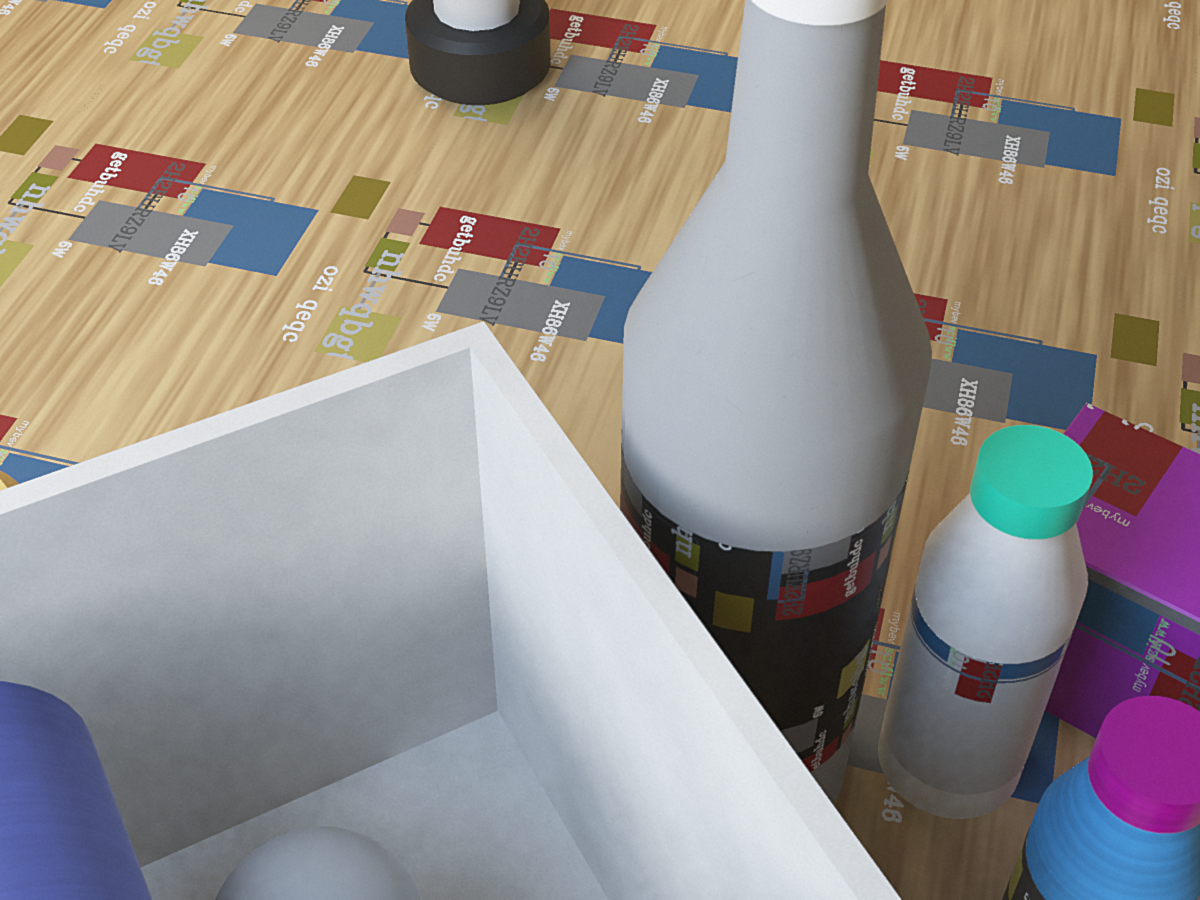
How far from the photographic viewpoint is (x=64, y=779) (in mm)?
374

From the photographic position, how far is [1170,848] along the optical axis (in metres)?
0.384

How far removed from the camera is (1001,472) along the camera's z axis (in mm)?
427

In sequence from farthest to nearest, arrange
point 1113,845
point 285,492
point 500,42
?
point 500,42 → point 285,492 → point 1113,845

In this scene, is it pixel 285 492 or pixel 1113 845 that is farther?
pixel 285 492

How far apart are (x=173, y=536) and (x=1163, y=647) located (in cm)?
29.5

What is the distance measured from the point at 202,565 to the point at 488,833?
142mm

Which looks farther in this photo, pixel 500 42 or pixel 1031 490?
pixel 500 42

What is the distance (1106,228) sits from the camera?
0.721m

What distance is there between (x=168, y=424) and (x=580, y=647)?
0.275 m

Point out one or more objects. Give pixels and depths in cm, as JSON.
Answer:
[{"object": "bottle", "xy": [988, 626], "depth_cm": 44.5}]

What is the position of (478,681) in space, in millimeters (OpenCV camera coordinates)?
(-40, 75, 524)

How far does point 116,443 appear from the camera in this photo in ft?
2.063

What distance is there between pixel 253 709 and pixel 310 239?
294 mm

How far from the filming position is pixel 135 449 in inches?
15.50

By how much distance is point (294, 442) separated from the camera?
0.411 metres

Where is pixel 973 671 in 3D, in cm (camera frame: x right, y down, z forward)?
(10.7, 6.3, 46.0)

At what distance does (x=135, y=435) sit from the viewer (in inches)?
24.87
